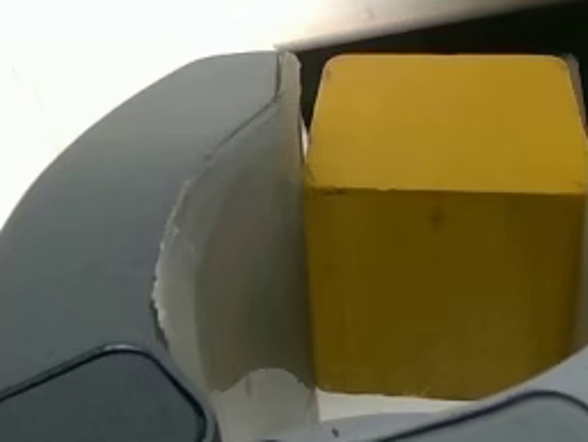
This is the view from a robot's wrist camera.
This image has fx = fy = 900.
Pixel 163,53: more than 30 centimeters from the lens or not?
No.

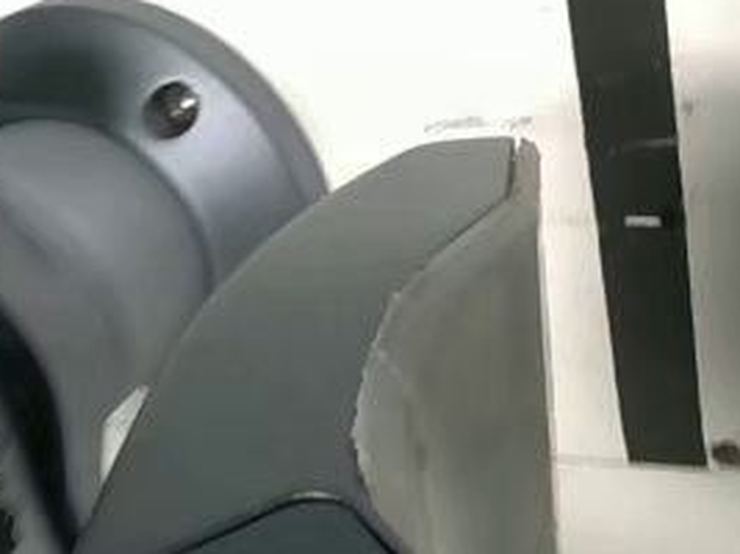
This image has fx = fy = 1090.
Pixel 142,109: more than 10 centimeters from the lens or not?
Yes.

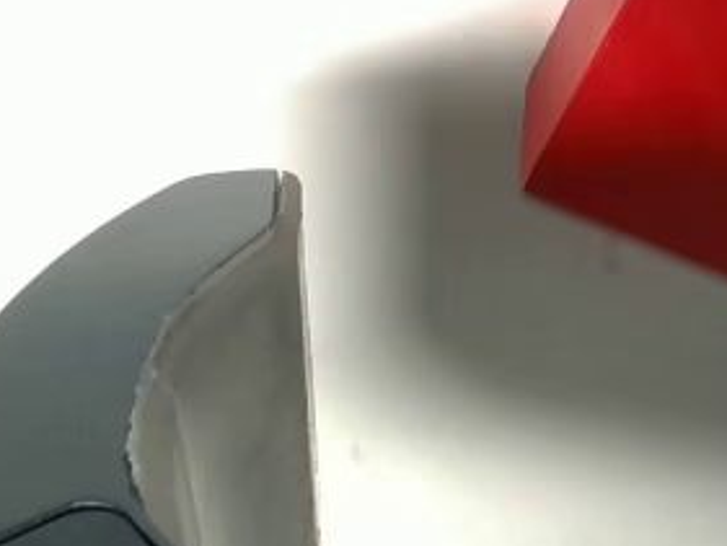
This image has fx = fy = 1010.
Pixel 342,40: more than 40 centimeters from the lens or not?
No.

